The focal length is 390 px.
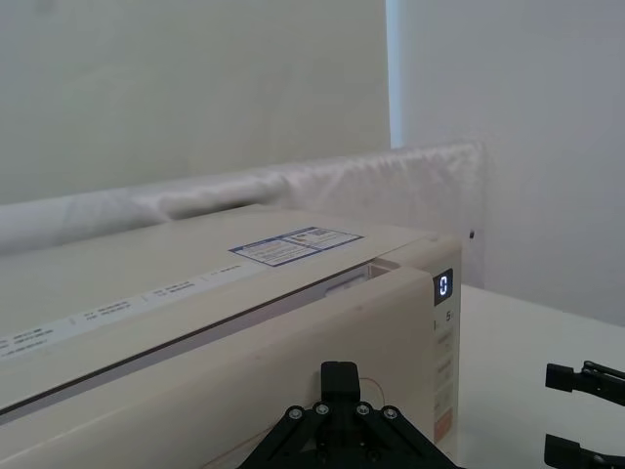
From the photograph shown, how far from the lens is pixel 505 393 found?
0.478 m

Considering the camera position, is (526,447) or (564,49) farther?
(564,49)

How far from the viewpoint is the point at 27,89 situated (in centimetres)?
42.7

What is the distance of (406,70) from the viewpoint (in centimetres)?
91.1

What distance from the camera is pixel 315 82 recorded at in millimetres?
726

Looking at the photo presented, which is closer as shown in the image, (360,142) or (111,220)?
(111,220)

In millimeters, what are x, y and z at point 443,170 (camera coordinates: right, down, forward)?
(268, -135, 810)

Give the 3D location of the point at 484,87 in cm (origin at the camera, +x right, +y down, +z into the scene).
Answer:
(35.6, -31.1, 81.1)

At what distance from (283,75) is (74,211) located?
424 millimetres

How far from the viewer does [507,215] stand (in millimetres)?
845

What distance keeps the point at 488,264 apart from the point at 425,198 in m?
0.257

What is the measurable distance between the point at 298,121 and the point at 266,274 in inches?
20.53

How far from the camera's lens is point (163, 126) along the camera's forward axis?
54.0cm

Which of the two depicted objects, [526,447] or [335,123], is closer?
[526,447]

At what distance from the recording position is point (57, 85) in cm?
44.5

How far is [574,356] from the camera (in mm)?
543

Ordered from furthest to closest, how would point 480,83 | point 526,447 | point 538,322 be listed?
point 480,83
point 538,322
point 526,447

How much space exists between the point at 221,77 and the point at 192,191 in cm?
22.8

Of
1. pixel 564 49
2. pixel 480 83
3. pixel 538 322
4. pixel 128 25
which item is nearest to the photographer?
pixel 128 25

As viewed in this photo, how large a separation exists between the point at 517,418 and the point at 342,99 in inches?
24.44

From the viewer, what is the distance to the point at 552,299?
2.727 ft

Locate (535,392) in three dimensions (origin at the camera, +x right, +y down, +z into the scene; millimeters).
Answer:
(273, 196, 477)

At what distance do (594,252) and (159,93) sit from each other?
82.5cm
